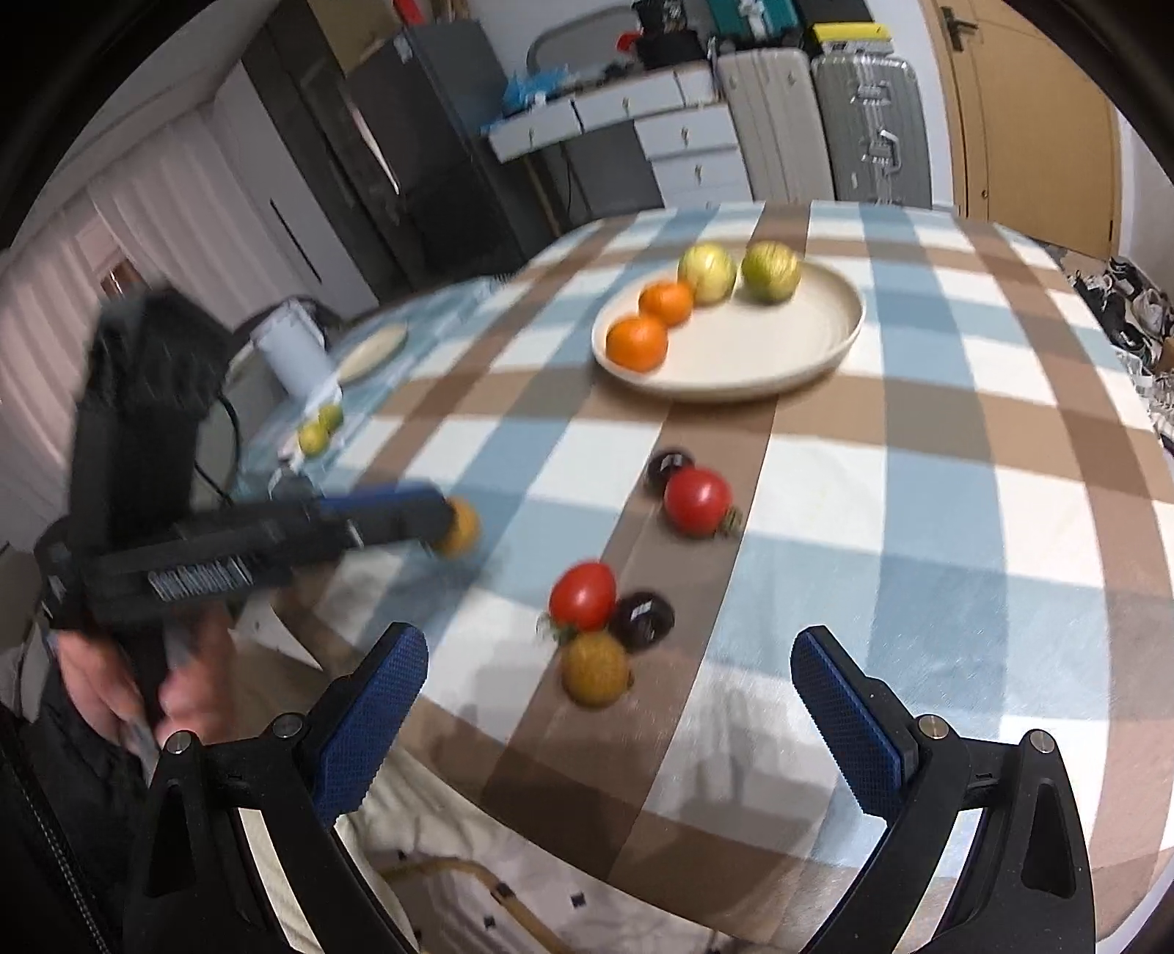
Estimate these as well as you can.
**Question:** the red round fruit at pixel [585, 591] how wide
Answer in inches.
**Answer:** 1.1 in.

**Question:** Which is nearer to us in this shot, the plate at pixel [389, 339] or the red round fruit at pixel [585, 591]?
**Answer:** The red round fruit.

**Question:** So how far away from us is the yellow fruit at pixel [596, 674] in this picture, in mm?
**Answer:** 167 mm.

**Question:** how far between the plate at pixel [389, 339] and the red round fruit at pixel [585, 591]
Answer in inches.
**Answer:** 37.4 in.

